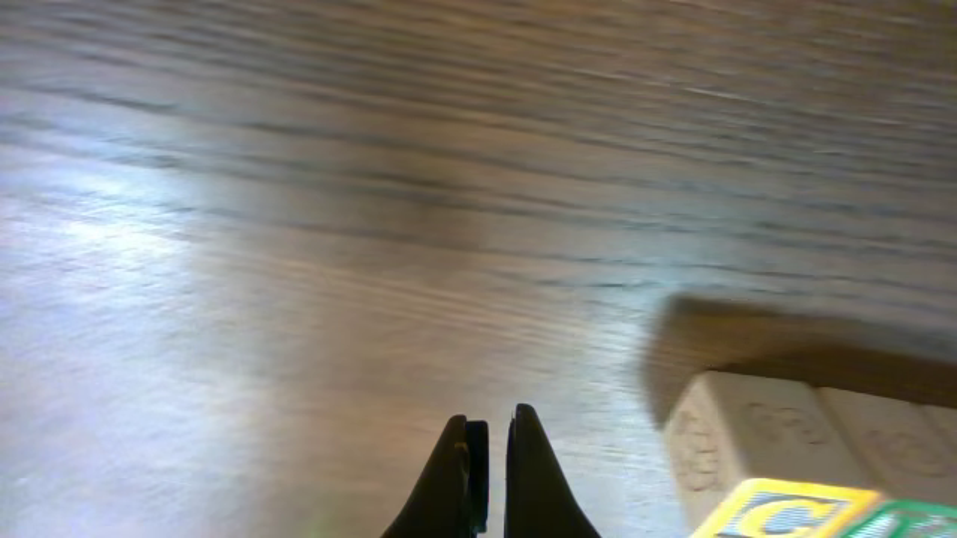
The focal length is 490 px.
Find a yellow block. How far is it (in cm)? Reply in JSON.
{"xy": [772, 508], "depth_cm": 10.0}
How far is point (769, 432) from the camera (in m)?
0.106
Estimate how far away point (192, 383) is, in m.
0.135
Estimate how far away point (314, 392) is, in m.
0.135
